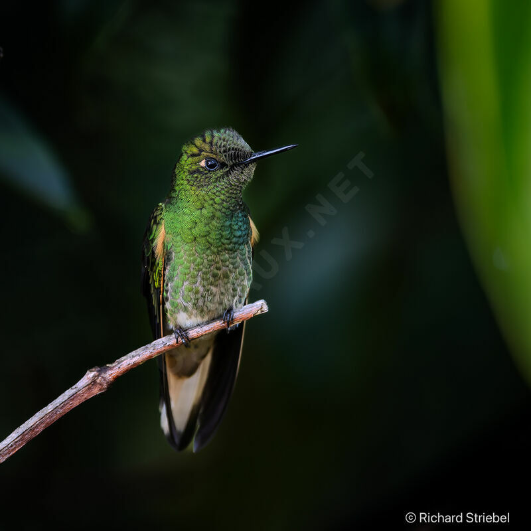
Can you tell whether the green hummingbird at (200,279) is broader than 2 centimeters? (Y/N) -> Y
How far is the green hummingbird at (200,279) from me, looking through this camera? Report lengths in centimetres. -> Around 25 centimeters
